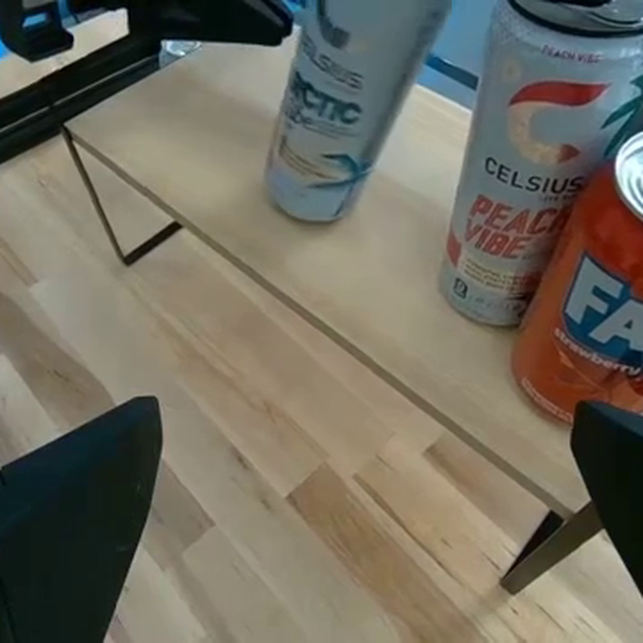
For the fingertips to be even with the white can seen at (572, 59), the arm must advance 102 mm.
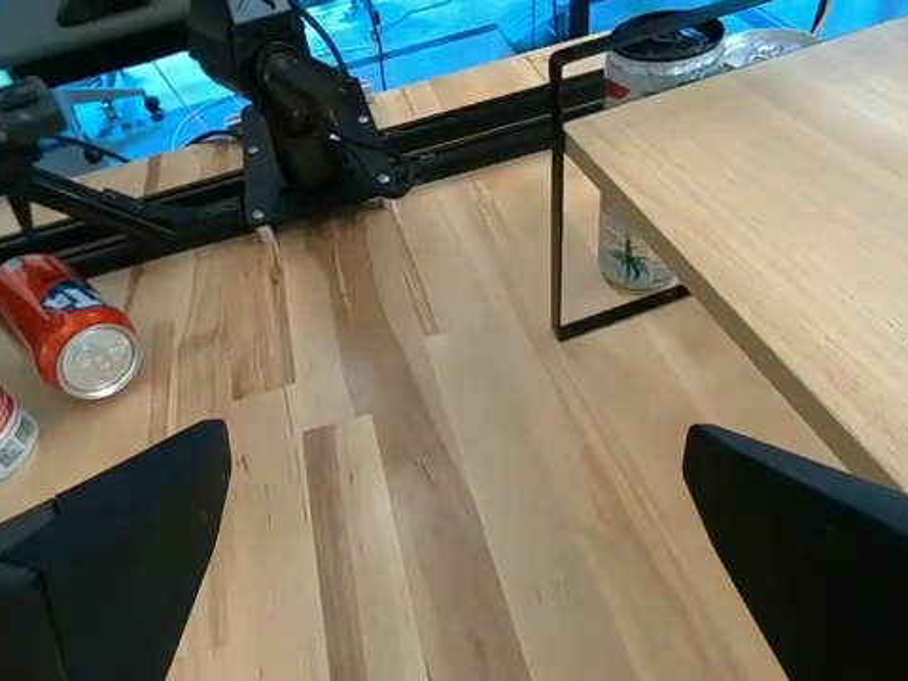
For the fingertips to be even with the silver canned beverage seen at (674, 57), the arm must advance 228 mm.
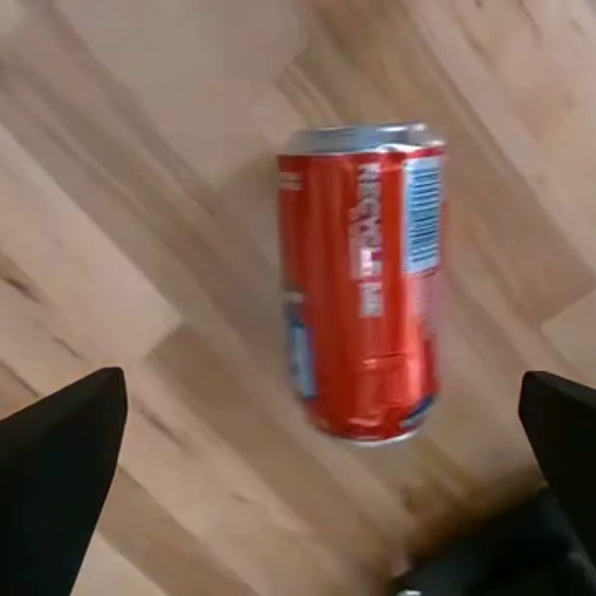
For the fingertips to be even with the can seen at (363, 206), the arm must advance 88 mm.
